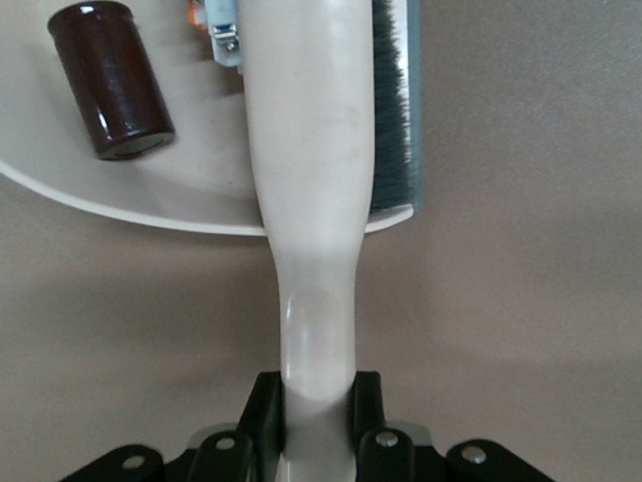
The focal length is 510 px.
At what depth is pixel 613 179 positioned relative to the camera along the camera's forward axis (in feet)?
0.581

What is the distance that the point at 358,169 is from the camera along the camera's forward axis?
0.477 ft

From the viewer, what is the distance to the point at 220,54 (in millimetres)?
159

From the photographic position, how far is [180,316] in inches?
8.37

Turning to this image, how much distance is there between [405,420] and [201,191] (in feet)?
0.394

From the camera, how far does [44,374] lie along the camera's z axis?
22.8 cm

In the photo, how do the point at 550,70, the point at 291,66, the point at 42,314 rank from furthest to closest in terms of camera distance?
the point at 42,314, the point at 550,70, the point at 291,66

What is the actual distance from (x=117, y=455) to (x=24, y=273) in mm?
143

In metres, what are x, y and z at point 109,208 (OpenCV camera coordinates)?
(-0.065, -0.010, 0.161)

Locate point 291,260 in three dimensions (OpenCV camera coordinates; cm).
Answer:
(-0.8, 0.5, 14.6)

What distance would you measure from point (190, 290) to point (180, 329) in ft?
0.055

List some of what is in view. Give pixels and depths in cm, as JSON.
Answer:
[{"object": "brush", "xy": [309, 95], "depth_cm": 13.7}, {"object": "dark cylinder", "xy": [112, 80], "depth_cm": 17.9}]

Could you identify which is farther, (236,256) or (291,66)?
(236,256)

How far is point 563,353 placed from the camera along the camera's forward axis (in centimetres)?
18.8

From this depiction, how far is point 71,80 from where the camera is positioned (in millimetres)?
182

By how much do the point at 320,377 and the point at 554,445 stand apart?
109 mm

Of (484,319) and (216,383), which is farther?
(216,383)

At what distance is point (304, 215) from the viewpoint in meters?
0.143
